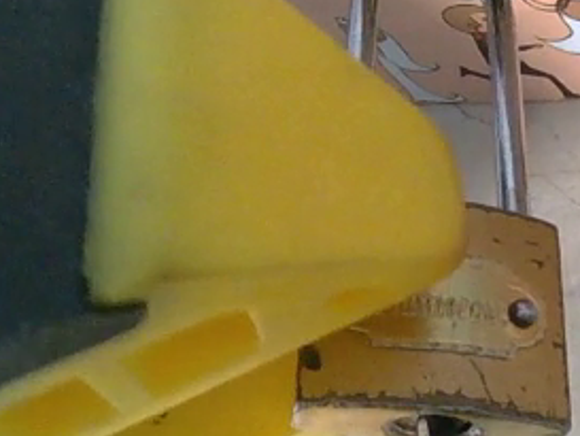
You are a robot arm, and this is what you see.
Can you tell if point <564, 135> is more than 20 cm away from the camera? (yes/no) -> No.
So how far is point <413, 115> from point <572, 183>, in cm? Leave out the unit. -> 9.9
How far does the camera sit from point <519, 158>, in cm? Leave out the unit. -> 10.5
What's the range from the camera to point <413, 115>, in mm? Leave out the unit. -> 76
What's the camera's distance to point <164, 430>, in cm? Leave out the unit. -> 10.4
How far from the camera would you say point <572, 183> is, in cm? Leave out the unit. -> 16.4
